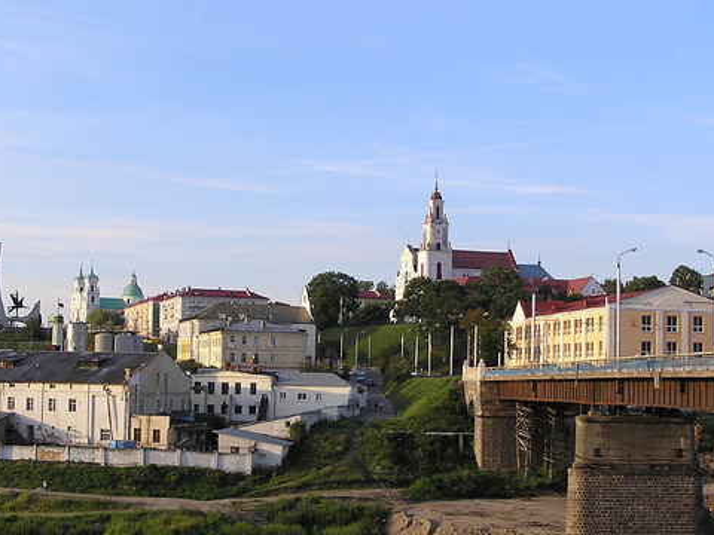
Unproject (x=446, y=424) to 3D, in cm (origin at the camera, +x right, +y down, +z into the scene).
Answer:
(616, 1075, 7304)

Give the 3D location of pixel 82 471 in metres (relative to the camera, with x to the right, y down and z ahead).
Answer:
(-16.94, 12.63, 65.70)

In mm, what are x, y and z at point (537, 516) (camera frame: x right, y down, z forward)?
(9577, 13205, 56568)

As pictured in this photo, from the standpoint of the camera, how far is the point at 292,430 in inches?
2767

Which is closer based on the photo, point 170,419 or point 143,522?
point 143,522

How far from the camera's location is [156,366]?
7684cm

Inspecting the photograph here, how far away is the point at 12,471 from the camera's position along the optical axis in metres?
66.5

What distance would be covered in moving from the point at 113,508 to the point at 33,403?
19647mm

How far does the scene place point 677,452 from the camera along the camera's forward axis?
4835 cm

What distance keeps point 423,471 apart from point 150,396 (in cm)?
2119

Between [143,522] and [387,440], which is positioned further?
[387,440]

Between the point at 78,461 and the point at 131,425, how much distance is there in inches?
233

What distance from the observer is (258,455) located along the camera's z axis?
66.4m

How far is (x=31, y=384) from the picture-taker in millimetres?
75528

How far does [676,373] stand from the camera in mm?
42966

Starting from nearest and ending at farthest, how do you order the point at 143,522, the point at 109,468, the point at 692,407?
the point at 692,407 < the point at 143,522 < the point at 109,468

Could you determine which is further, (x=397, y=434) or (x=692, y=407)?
(x=397, y=434)

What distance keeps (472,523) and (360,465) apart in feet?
44.2

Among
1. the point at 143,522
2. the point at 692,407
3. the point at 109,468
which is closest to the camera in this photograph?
the point at 692,407

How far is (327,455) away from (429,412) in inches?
415

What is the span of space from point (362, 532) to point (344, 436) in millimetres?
16307

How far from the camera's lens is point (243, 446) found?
67264mm

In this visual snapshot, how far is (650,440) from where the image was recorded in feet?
159
